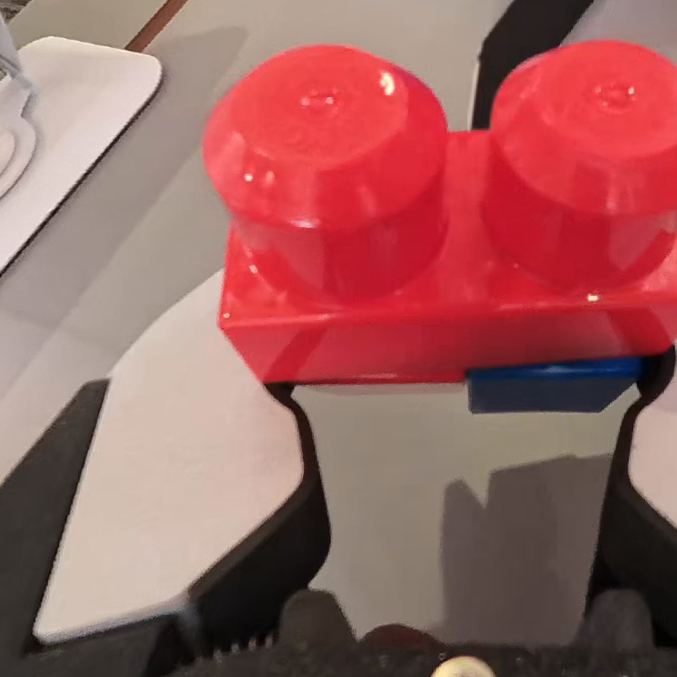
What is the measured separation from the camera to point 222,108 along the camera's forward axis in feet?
0.215

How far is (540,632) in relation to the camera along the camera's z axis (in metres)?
0.170

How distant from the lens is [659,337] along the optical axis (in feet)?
0.255

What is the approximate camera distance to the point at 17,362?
0.329 meters

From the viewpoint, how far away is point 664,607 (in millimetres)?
65

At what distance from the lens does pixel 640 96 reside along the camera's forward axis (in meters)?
0.056

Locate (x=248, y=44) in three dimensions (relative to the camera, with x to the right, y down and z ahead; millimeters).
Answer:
(-49, -181, 366)

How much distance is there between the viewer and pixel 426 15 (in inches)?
12.02

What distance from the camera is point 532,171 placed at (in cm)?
5.9

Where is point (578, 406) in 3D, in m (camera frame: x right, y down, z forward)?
(0.048, 0.013, 0.109)

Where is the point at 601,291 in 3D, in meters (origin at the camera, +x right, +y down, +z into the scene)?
(0.034, -0.006, 0.069)

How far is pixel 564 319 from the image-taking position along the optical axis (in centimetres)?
7.2
